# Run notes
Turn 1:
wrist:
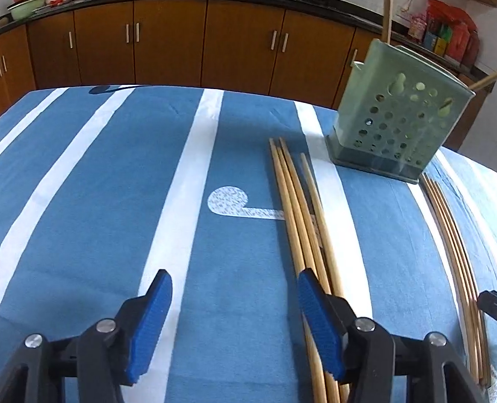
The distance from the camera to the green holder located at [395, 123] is 23.5 centimetres.
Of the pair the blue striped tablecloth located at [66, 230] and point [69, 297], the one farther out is the blue striped tablecloth located at [66, 230].
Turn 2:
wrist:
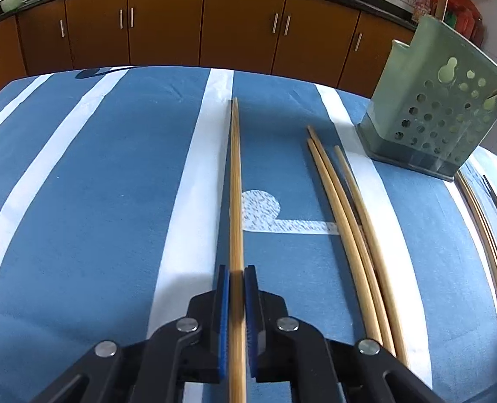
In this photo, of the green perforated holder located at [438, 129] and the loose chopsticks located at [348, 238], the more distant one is the green perforated holder.
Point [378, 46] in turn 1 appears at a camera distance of 18.0 centimetres.
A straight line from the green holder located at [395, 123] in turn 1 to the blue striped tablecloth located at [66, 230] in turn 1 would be 31.9 centimetres long.
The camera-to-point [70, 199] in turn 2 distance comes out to 14.4 centimetres.
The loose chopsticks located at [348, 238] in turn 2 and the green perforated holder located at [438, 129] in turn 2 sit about 15.2 centimetres from each other.
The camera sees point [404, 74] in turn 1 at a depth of 19.1 centimetres.
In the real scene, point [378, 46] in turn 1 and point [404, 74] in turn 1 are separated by 3.7 centimetres, point to point.
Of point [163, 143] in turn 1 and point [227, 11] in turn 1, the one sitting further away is point [227, 11] in turn 1.
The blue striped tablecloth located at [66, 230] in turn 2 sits 12.9 centimetres from the camera.
